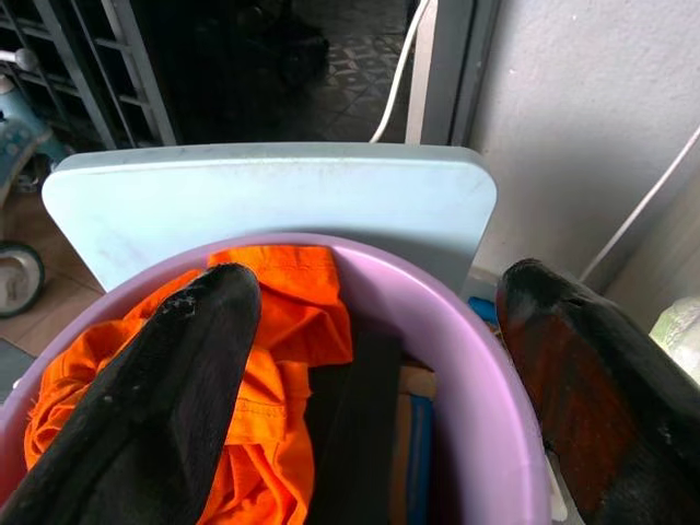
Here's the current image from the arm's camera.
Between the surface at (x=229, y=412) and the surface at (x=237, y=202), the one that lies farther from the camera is the surface at (x=237, y=202).
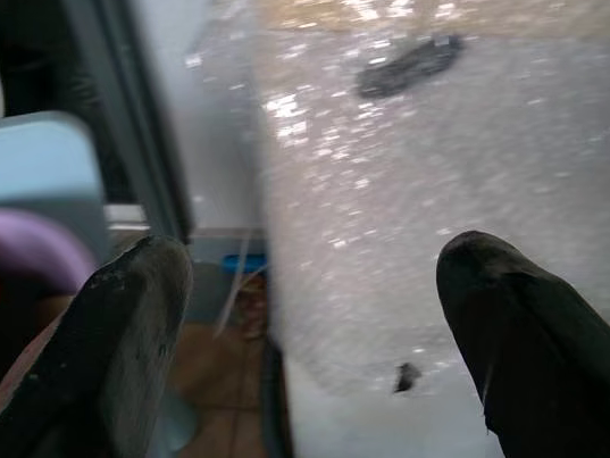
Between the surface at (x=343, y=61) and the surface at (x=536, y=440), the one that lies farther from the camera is the surface at (x=343, y=61).
